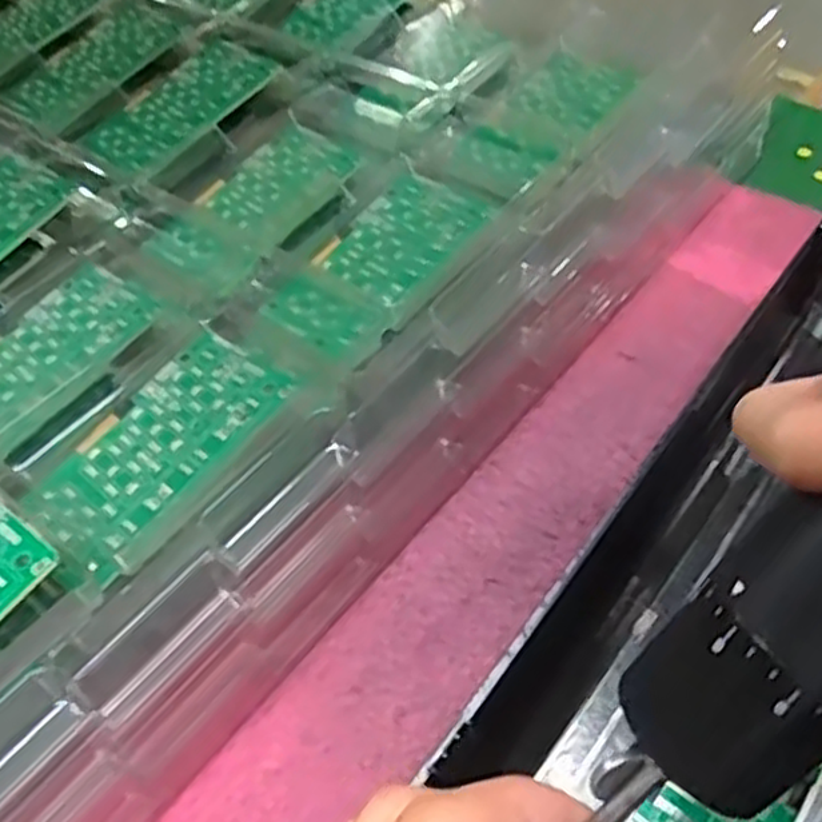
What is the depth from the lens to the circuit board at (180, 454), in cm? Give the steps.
Edge pixels: (66, 548), (261, 356)
Physical size across the view: about 8.9 cm
Size in the image = sqrt((261 - 66)^2 + (548 - 356)^2) = 274 px
Focal length: about 870 px
Distance = focal length * physical size / size in the image = 870 * 8.9 / 274 = 28.3 cm
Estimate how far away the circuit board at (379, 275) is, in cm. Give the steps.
Edge pixels: (299, 337), (456, 191)
Physical size across the view: about 8.3 cm
Size in the image = sqrt((456 - 299)^2 + (337 - 191)^2) = 214 px
Distance = focal length * physical size / size in the image = 870 * 8.3 / 214 = 33.7 cm
